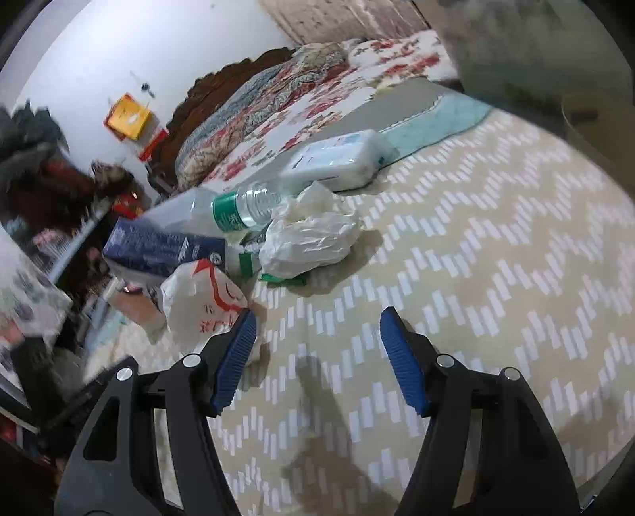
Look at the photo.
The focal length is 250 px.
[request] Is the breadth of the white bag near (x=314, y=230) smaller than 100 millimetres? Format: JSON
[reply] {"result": true}
